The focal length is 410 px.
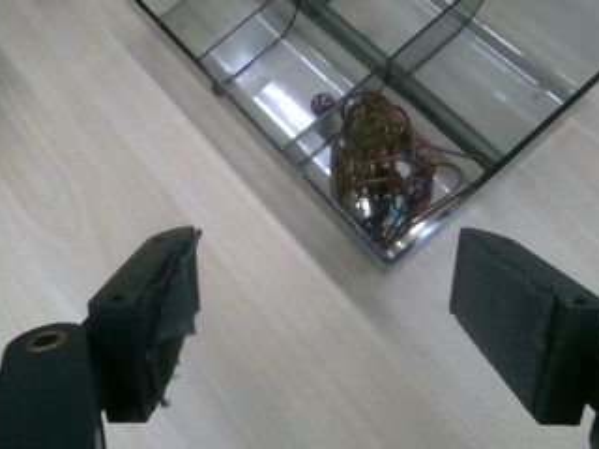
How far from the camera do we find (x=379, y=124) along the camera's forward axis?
14.9cm

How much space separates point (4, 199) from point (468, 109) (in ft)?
0.752

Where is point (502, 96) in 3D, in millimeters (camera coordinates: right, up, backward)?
(89, 56, -180)

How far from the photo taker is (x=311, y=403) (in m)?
0.161

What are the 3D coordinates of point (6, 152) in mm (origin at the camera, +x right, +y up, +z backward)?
(-155, 38, -208)

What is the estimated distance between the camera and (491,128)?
17.8 centimetres

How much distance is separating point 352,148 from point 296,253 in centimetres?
5.0

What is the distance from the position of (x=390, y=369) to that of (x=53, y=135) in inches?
7.84

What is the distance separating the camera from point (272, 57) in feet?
0.655

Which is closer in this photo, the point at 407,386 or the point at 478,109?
the point at 407,386

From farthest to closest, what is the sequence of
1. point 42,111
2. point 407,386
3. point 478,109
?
1. point 42,111
2. point 478,109
3. point 407,386

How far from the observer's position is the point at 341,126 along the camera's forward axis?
0.610ft

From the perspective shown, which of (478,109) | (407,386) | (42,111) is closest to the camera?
(407,386)

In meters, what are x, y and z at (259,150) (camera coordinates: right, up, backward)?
(-0.019, 0.034, -0.190)

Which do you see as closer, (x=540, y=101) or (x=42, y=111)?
(x=540, y=101)

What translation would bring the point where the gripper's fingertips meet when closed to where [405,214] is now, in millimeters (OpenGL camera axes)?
(36, 10, -47)

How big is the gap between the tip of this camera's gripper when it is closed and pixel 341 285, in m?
0.062

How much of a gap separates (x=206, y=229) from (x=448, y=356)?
0.114 metres

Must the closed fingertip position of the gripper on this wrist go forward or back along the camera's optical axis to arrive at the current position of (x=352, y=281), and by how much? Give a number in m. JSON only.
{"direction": "forward", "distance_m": 0.058}

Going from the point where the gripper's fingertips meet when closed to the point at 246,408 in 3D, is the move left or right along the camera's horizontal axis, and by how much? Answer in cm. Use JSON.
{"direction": "left", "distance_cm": 2.7}

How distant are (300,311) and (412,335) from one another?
0.046 m

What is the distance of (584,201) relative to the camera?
0.167m

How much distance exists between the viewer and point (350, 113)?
0.164 meters

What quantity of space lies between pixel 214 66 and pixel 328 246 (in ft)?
0.357

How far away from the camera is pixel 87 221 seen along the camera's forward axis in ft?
0.632

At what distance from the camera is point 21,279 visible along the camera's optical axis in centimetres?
19.0

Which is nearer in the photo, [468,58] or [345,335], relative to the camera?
[345,335]
